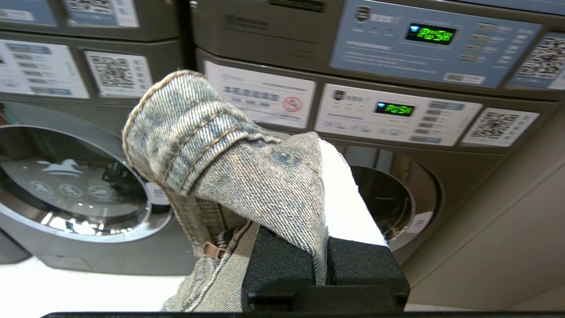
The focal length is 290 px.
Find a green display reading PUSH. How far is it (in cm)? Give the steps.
Position in the image: (424, 33)
Edge pixels: (408, 31), (453, 37)
Size in pixels = √((453 − 408)² + (37 − 31)²) = 45 px
Physical size ≈ 6.8 cm
Depth = focal length × physical size / size in pixels = 290 × 6.8 / 45 = 43.8 cm
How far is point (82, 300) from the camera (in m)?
1.07
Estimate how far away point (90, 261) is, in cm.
104.9
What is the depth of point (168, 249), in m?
0.99
